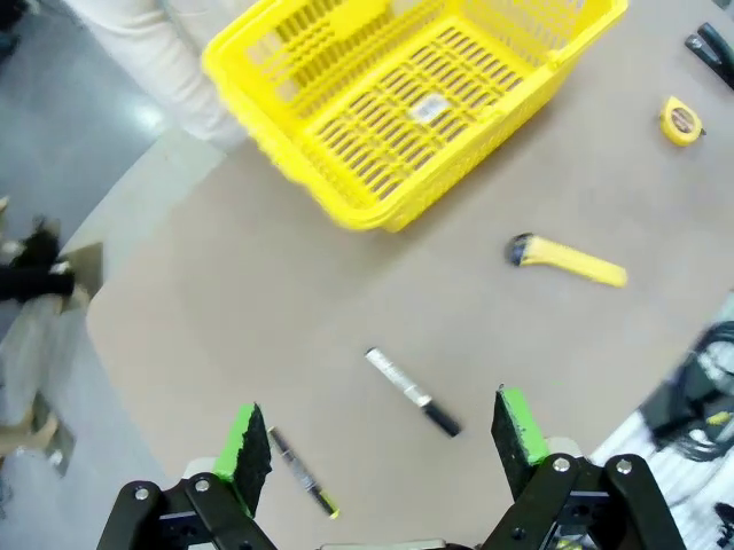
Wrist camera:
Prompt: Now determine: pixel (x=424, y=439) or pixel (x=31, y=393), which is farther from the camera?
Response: pixel (x=31, y=393)

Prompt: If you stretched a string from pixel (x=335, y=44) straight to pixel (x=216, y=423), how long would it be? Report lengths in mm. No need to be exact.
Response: 489

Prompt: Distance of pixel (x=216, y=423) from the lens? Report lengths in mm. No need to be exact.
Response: 487

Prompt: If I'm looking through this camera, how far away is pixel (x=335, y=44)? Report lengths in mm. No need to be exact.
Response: 423

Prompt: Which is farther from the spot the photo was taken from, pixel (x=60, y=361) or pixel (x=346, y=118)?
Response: pixel (x=60, y=361)

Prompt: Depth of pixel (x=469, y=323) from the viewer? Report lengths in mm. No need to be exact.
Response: 453

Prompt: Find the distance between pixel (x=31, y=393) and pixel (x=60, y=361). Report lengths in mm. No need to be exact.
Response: 334

